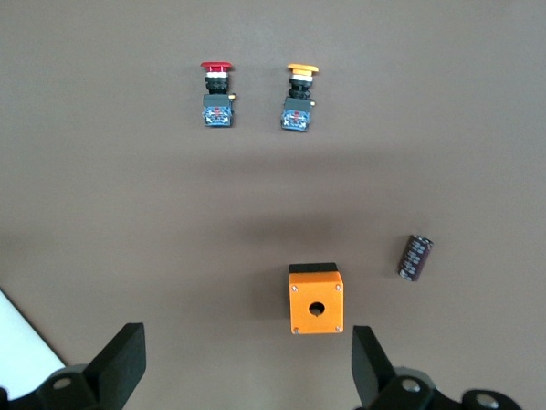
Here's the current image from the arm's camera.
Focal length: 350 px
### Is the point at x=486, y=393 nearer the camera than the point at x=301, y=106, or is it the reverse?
point at x=486, y=393

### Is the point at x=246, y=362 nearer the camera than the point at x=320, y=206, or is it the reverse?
point at x=320, y=206

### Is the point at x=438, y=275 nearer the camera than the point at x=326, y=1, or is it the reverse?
point at x=326, y=1

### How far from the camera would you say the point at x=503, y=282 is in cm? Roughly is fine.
53

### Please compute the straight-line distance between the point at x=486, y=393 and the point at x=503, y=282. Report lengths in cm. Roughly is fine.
53

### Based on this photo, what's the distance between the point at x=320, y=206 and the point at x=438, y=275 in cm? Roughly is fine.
21

